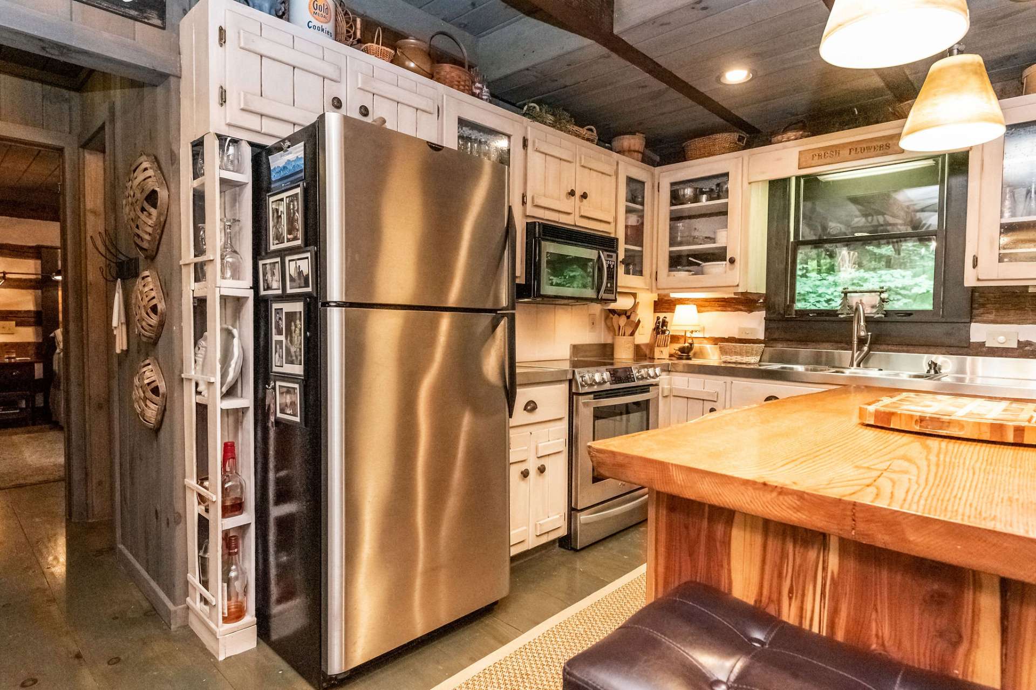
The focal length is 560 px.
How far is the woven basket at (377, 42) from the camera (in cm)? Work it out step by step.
Opposite edges: (360, 45), (393, 59)
True span ≈ 14.6 cm
Span in pixels = sqrt((393 - 360)^2 + (59 - 45)^2) = 36 px
Depth = focal length * true span / span in pixels = 560 * 14.6 / 36 = 227.1 cm
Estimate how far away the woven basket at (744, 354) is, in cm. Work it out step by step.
Opposite edges: (718, 350), (763, 352)
True span ≈ 29.4 cm
Span in pixels = sqrt((763 - 718)^2 + (352 - 350)^2) = 45 px
Depth = focal length * true span / span in pixels = 560 * 29.4 / 45 = 365.9 cm
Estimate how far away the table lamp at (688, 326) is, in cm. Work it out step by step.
Opposite edges: (684, 304), (687, 356)
True span ≈ 35.4 cm
Span in pixels = sqrt((687 - 684)^2 + (356 - 304)^2) = 52 px
Depth = focal length * true span / span in pixels = 560 * 35.4 / 52 = 381.2 cm
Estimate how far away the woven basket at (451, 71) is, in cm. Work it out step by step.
Opposite edges: (434, 33), (471, 95)
True span ≈ 33.4 cm
Span in pixels = sqrt((471 - 434)^2 + (95 - 33)^2) = 72 px
Depth = focal length * true span / span in pixels = 560 * 33.4 / 72 = 259.8 cm
